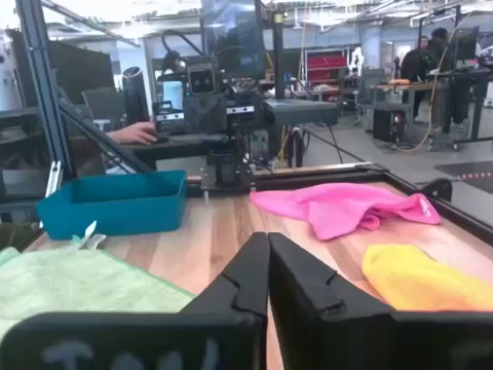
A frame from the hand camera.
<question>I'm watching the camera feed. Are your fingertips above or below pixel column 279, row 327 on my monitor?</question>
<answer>above</answer>
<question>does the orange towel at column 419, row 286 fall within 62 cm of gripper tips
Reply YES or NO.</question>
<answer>YES</answer>
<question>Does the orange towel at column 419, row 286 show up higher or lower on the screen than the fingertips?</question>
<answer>lower</answer>
